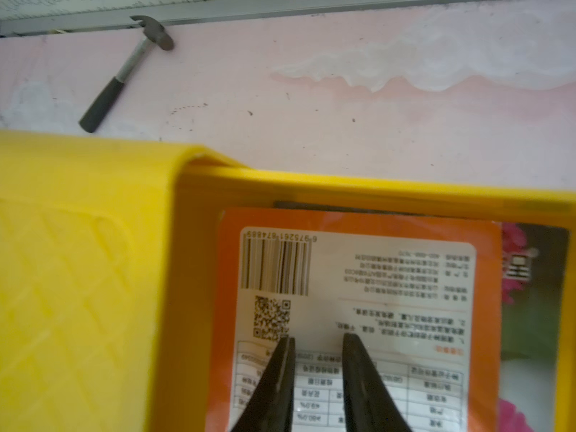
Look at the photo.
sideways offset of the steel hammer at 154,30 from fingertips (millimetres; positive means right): -203
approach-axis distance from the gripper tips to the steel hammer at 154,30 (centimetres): 30
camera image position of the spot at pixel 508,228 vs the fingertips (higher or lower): higher
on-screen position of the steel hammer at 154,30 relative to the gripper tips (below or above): above
